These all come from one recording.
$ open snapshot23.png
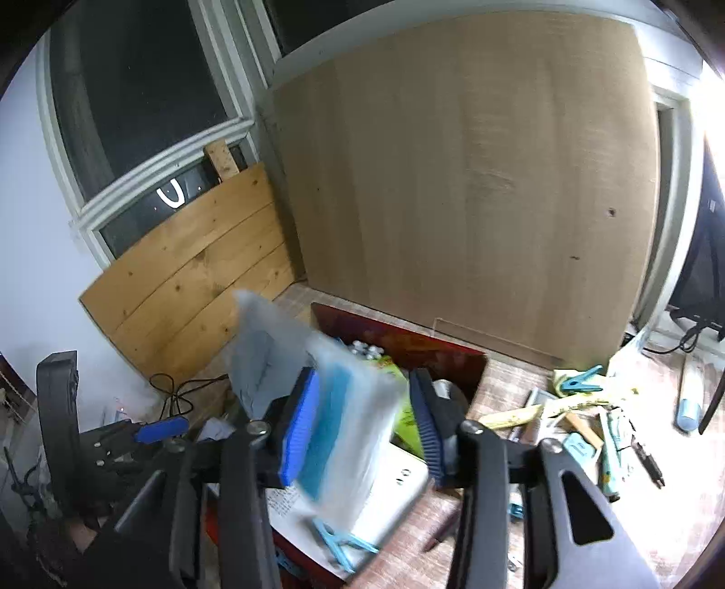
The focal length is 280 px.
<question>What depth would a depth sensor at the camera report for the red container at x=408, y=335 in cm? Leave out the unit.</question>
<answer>30.3</answer>
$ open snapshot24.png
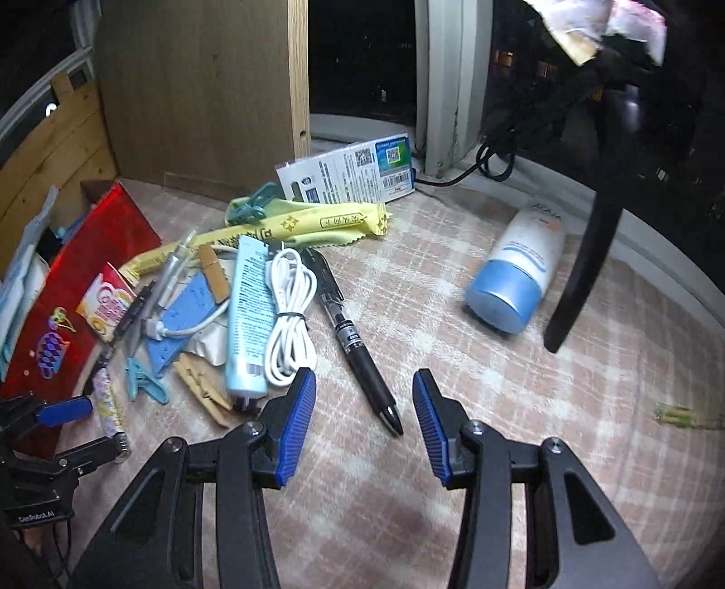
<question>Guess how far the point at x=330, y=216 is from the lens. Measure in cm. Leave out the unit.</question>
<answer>19.3</answer>
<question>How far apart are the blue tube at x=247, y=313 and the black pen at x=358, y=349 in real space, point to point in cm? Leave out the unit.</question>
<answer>6.9</answer>
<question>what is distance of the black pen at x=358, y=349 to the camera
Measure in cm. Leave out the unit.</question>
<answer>15.3</answer>
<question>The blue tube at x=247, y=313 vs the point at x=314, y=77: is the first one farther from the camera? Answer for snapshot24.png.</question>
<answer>Nope</answer>
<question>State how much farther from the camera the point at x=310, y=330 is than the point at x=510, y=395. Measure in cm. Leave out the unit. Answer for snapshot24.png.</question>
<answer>3.3</answer>
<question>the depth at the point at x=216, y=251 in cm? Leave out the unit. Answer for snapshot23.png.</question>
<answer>46.8</answer>
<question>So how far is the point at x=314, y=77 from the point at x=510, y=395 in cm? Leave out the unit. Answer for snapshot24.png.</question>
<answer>38.4</answer>
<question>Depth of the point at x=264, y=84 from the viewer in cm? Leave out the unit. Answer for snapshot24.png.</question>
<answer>14.5</answer>
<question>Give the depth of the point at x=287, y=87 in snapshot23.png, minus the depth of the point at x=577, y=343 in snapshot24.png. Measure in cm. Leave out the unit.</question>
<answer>21.2</answer>
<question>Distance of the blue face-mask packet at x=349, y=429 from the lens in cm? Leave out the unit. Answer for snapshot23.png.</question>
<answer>11.6</answer>
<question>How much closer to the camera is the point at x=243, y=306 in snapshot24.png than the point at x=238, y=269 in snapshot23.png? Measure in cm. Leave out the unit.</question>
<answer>35.4</answer>
